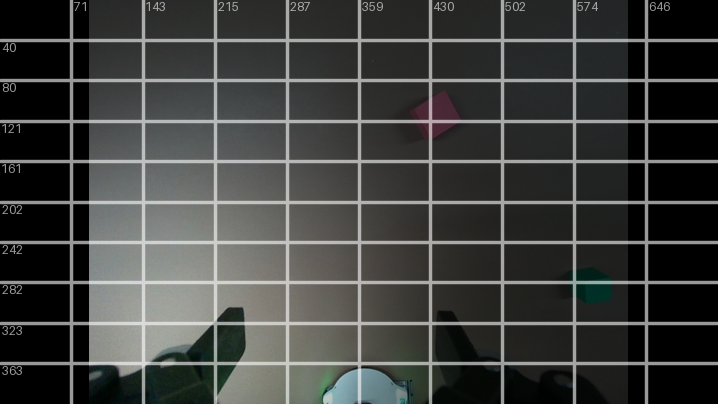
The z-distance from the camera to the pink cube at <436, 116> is 0.547 m.
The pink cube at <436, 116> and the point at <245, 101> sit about 0.347 m from each other.
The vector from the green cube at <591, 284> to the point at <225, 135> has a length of 0.751 m.
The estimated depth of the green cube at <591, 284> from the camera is 0.619 m.
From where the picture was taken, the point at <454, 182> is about 0.629 m away.
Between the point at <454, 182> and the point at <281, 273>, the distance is 0.391 m.
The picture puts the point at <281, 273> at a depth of 0.671 m.
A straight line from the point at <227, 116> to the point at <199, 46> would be 0.129 m long.
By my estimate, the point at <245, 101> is 0.601 m from the camera.
